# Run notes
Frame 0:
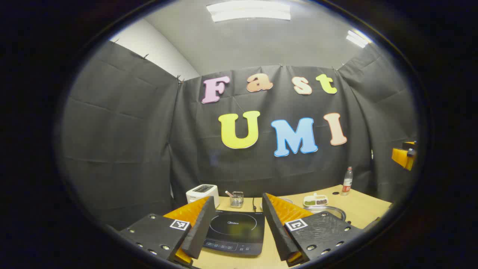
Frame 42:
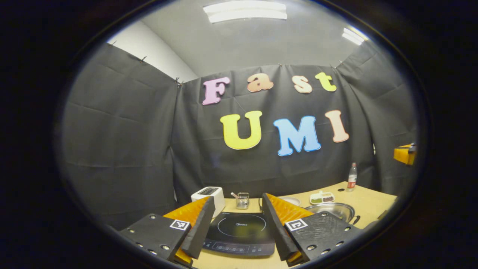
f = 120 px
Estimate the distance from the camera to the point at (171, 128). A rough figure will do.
107 cm
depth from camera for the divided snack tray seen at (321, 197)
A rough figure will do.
56 cm
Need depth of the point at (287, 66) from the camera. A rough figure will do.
101 cm
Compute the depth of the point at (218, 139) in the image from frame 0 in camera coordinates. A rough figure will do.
101 cm
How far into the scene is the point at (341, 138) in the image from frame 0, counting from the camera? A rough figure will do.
76 cm
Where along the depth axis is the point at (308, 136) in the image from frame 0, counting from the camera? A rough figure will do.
87 cm
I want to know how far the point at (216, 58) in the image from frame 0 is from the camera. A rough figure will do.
190 cm
